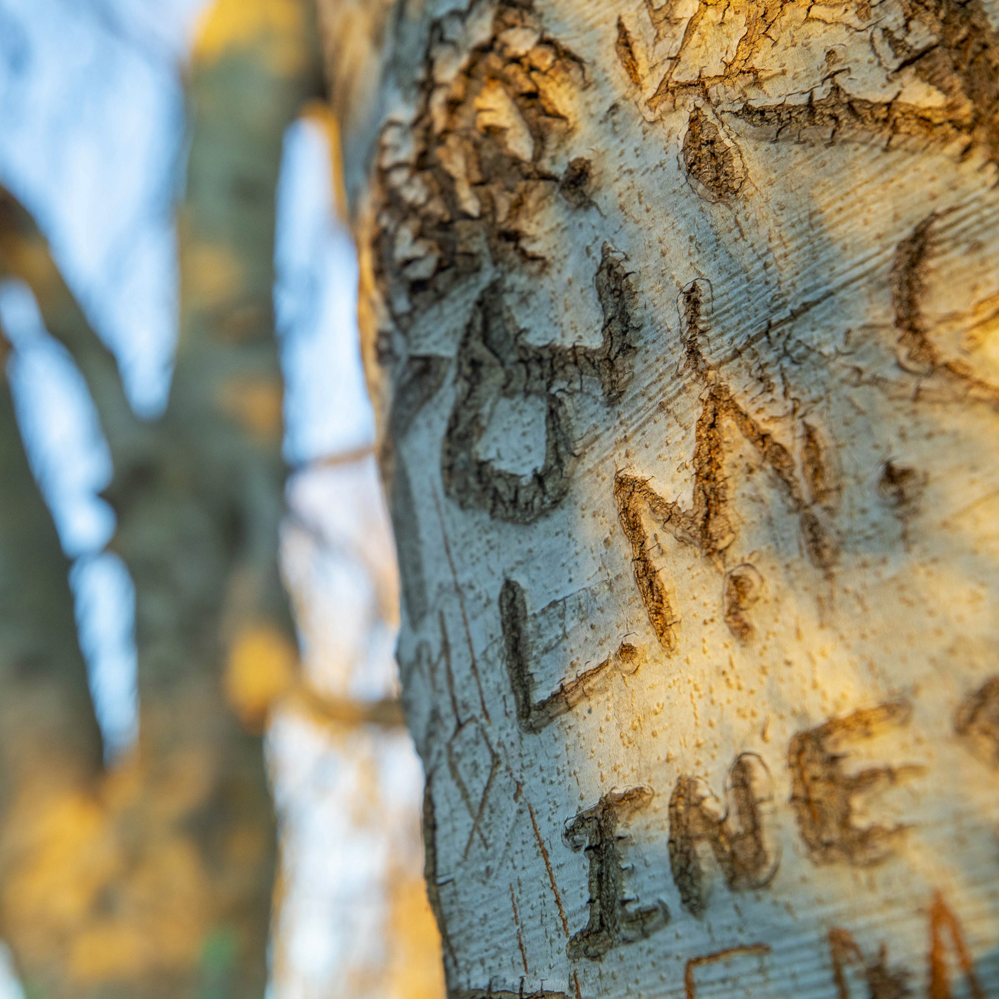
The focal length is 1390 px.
How broad is the carved letter seen at (609, 878)?

About 24mm

Looking at this picture, how long is the carved letter seen at (609, 878)?

About 48mm

What's the z-distance of the carved letter seen at (609, 878) from the camera?

About 428mm

